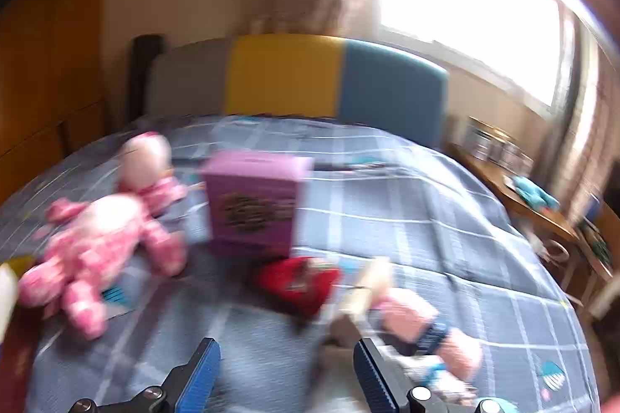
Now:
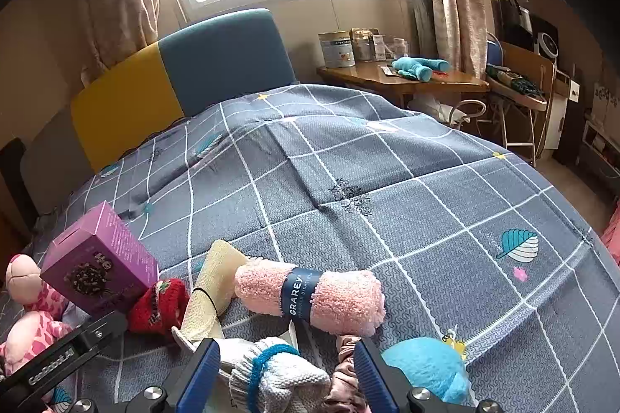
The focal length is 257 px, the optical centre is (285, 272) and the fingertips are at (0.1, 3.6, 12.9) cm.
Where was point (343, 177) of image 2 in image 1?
[466, 260]
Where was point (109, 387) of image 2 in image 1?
[206, 324]
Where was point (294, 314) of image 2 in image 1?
[421, 346]
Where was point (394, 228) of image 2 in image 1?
[487, 320]
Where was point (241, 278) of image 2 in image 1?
[397, 299]
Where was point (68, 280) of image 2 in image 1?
[225, 199]
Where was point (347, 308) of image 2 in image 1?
[462, 359]
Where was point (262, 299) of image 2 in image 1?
[407, 323]
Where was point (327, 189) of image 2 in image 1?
[453, 264]
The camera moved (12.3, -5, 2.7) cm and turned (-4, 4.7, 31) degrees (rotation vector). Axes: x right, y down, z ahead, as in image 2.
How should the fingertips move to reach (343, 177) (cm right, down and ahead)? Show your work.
In image 1: (466, 260)
Lens distortion: too large to triangulate
Depth ≈ 31.4 cm
Right of the camera ≈ 7.5 cm
Down from the camera ≈ -12.5 cm
Offset = (right, down, depth) − fingertips = (7.5, -12.5, 31.4) − (0.1, 3.6, 12.9) = (7.4, -16.1, 18.5) cm
Between the fingers? no
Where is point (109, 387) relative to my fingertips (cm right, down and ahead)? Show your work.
In image 1: (206, 324)
Lens distortion: too large to triangulate
Depth ≈ 20.4 cm
Right of the camera ≈ -18.6 cm
Down from the camera ≈ 12.1 cm
Offset = (right, down, depth) − fingertips = (-18.6, 12.1, 20.4) − (0.1, 3.6, 12.9) = (-18.7, 8.5, 7.5) cm
Between the fingers? no
